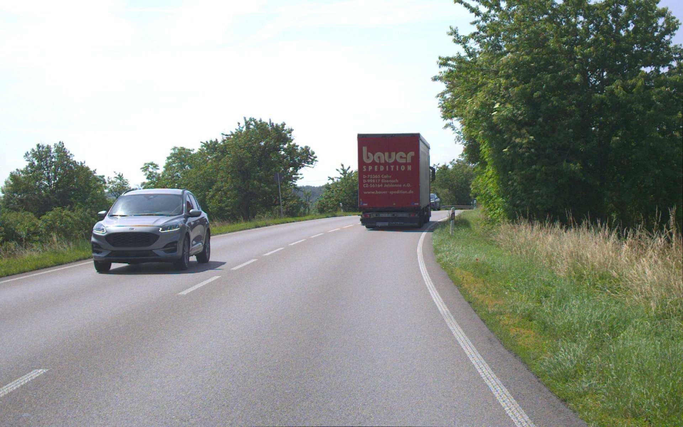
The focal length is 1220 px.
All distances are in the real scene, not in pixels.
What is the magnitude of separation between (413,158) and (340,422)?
41.1 m

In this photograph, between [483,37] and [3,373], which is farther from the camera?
[483,37]

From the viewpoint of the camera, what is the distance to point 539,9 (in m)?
36.9

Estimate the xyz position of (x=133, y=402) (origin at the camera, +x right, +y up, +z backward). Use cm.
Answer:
(-147, -138, -875)

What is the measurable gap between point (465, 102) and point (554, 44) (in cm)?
470

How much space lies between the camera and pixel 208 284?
20.1 meters

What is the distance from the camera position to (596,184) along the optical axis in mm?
34907

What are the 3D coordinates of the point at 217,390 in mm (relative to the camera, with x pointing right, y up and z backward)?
(-938, -1381, -9368)

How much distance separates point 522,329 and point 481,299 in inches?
147

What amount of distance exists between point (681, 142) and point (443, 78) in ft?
38.7

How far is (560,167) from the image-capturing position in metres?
33.5

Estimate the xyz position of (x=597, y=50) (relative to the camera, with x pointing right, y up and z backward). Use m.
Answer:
(7.01, 4.27, -33.07)

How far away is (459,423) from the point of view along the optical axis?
8069mm

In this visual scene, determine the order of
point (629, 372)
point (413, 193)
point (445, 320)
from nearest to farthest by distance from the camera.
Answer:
point (629, 372) → point (445, 320) → point (413, 193)

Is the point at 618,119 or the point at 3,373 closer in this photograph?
the point at 3,373

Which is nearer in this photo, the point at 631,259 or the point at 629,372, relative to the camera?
the point at 629,372

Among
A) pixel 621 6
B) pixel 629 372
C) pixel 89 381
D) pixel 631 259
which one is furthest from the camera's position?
pixel 621 6

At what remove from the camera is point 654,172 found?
110 ft

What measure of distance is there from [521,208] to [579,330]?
22154 mm

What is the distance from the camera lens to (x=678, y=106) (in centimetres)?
3390

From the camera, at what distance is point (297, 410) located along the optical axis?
27.8ft

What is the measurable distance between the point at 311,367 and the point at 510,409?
2.45m

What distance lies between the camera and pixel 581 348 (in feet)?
35.1
